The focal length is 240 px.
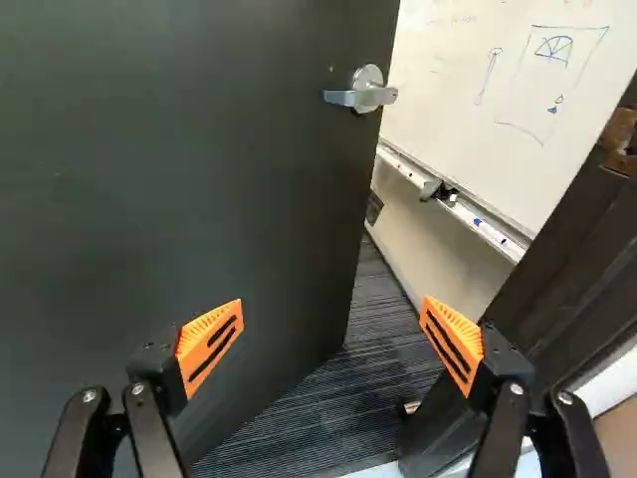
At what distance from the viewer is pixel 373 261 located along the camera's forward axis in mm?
1622

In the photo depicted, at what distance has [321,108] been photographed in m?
0.437

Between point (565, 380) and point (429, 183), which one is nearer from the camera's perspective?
point (565, 380)

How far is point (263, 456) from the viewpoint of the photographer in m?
0.763

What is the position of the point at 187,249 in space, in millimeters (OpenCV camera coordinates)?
(-242, 1, 409)

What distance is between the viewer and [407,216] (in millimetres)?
1399

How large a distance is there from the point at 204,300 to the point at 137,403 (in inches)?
16.63

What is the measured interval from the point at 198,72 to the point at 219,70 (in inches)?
1.08

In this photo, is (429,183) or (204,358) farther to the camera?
(429,183)

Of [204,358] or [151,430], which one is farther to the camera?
[204,358]

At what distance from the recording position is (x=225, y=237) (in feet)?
1.455

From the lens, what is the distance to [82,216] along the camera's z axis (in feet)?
0.987

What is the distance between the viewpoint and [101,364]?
0.406 m

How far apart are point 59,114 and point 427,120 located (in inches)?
42.55

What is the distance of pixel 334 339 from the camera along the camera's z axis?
1021 millimetres

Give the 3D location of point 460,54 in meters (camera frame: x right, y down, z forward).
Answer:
(0.438, -0.643, 0.769)

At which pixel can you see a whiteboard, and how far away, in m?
[458,79], 0.792 m

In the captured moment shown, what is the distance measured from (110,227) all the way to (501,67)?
961 mm
